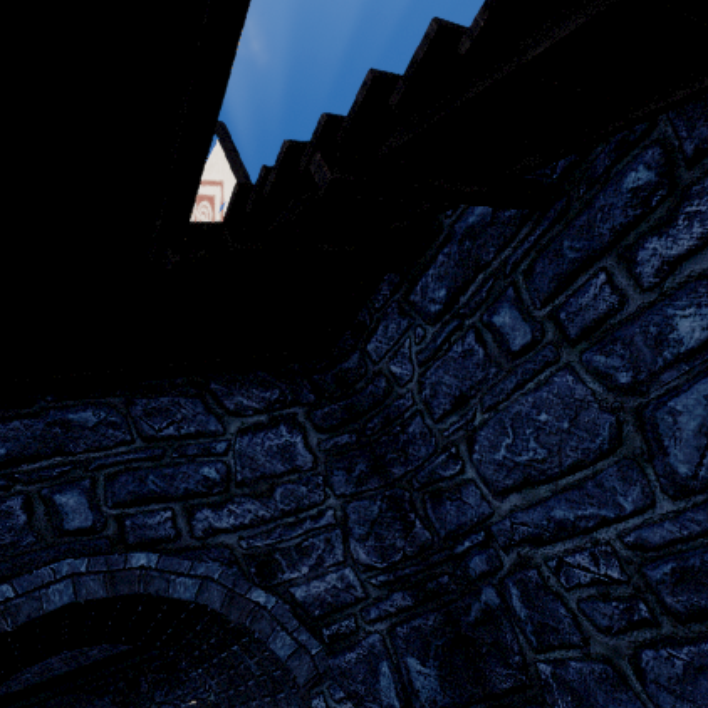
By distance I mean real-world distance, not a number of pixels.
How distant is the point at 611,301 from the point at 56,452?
402 centimetres

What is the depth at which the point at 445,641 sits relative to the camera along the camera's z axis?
441 cm

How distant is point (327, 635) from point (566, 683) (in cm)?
179

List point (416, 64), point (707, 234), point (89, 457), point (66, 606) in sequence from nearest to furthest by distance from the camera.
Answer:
1. point (416, 64)
2. point (707, 234)
3. point (66, 606)
4. point (89, 457)

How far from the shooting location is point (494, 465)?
4.19 m

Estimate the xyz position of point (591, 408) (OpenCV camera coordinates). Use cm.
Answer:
(151, 38, 354)

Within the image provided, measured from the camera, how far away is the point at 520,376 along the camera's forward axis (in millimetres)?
3952

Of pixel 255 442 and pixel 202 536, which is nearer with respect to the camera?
pixel 202 536

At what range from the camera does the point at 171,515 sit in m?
4.04

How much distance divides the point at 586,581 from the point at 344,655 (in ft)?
6.21

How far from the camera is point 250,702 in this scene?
441 centimetres

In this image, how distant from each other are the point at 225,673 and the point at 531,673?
266cm

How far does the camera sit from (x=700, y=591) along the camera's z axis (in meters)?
3.07

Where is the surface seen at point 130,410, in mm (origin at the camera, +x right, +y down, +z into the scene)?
(-1920, 498, 4420)

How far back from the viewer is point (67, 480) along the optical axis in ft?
12.6

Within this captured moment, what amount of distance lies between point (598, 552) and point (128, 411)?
373 cm

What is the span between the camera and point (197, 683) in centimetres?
1322

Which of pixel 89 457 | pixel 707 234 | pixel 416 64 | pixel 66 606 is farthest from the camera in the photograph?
pixel 89 457

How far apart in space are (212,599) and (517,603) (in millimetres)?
2354

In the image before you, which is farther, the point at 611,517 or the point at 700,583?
the point at 611,517

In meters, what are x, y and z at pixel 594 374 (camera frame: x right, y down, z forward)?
(1.50, 0.16, 3.52)

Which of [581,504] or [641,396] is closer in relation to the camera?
[641,396]

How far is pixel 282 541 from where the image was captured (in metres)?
4.35
